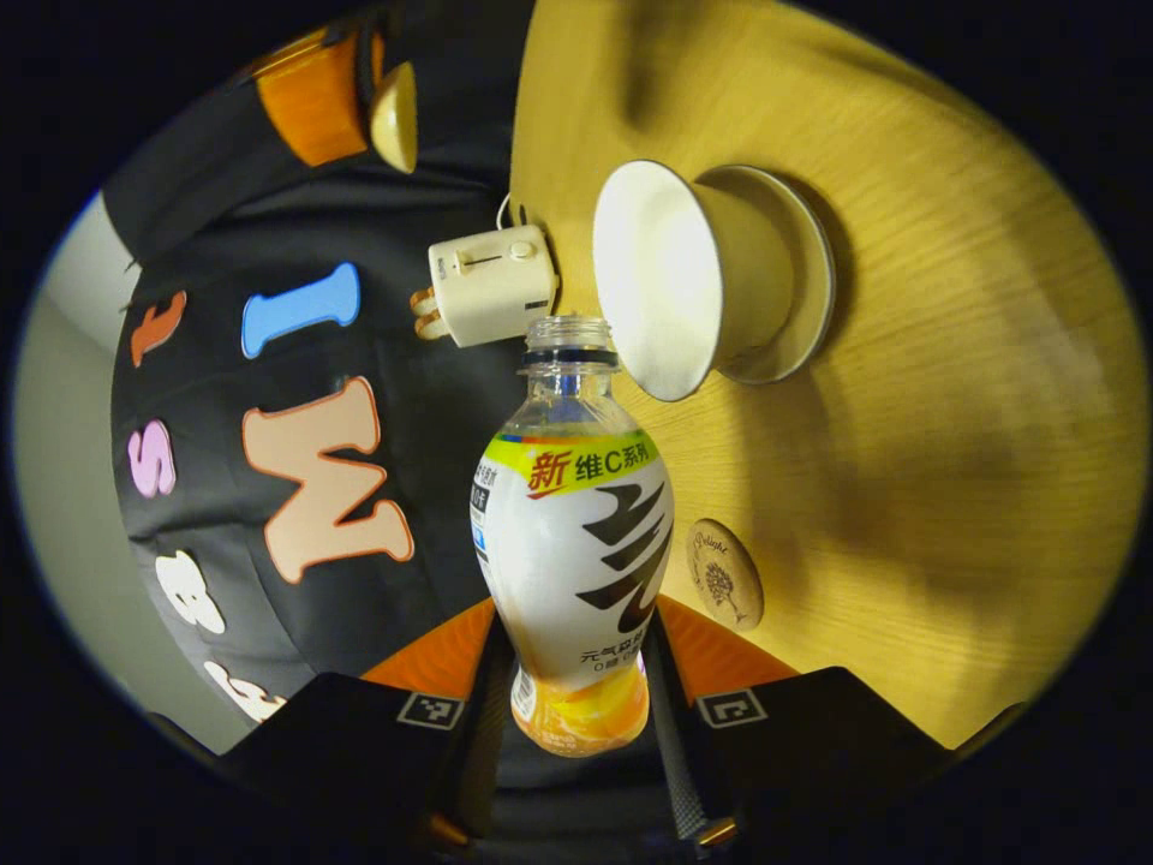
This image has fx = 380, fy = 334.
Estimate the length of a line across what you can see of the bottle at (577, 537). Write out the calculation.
Actual span ~ 5.1 cm
Edge pixels: (473, 537), (670, 537)
Span in pixels = 670 - 473 = 197 px
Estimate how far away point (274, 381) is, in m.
0.60
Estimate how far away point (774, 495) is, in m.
0.18
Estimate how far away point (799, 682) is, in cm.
6.1
